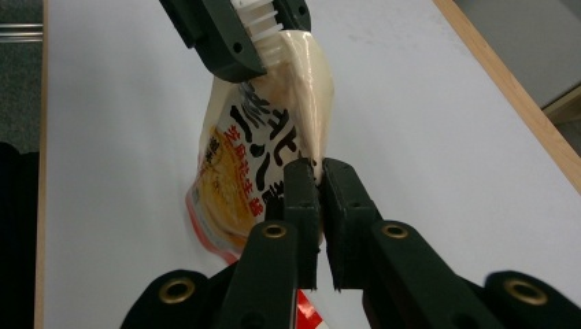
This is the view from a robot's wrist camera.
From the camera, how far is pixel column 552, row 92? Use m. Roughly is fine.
1.17 meters
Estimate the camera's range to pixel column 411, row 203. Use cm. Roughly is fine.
27 centimeters
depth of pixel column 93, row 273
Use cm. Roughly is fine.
19 centimeters
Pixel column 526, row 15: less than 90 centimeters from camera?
no
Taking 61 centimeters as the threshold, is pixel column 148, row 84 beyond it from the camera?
no
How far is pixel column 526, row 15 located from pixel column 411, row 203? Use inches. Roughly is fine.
55 inches
